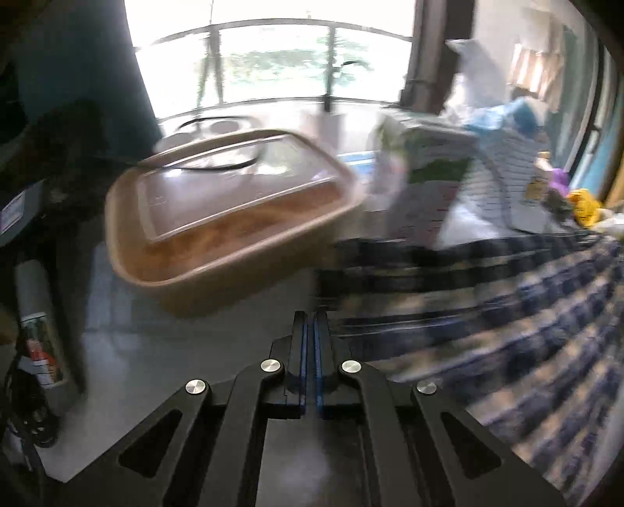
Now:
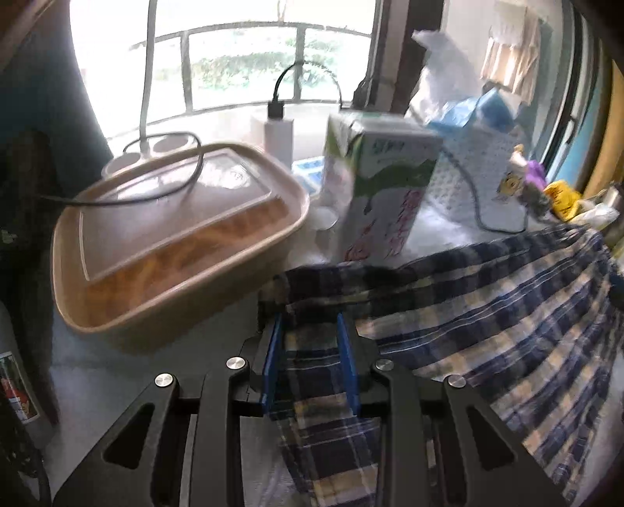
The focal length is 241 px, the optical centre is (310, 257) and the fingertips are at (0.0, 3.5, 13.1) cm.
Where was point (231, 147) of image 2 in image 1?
[288, 134]
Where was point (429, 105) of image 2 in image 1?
[465, 108]
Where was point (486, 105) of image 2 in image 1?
[515, 111]
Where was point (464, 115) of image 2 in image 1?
[495, 119]
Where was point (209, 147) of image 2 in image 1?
[264, 133]
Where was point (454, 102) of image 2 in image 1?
[487, 107]
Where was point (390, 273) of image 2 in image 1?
[433, 254]
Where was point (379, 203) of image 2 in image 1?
[424, 192]
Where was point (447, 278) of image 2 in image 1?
[482, 264]
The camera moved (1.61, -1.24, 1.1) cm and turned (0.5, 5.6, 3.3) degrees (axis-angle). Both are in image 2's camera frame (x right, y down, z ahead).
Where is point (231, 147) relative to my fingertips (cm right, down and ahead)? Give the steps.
Same point in image 1: (288, 134)
Lens distortion: too large to triangulate
Depth by eye: about 16.1 cm
Right of the camera: about -5.9 cm
Down from the camera: about -8.3 cm
From the fingertips = (right, down, depth) - fingertips = (-5.9, -8.3, 16.1) - (0.0, 3.5, 13.1) = (-5.9, -11.8, 3.0) cm
Would closing now pinch that exact spot? no
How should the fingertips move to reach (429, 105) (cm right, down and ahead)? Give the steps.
Same point in image 1: (465, 108)
Lens distortion: too large to triangulate
Depth by eye: about 19.0 cm
Right of the camera: about 12.5 cm
Down from the camera: about -15.8 cm
From the fingertips = (right, down, depth) - fingertips = (12.5, -15.8, 19.0) - (0.0, 3.5, 13.1) = (12.5, -19.3, 5.9) cm
Would closing now pinch that exact spot? no
